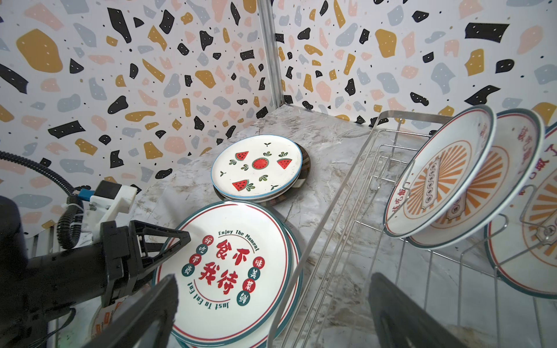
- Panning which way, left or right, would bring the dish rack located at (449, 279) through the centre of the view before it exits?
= right
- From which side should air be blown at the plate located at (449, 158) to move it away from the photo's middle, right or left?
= left
